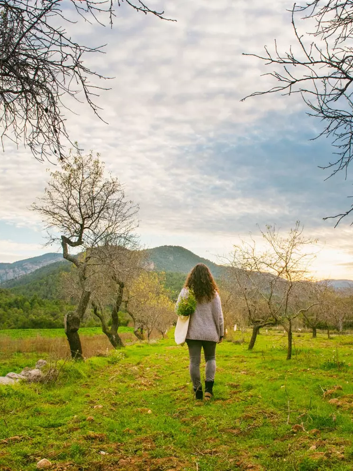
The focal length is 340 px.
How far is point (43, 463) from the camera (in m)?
3.584
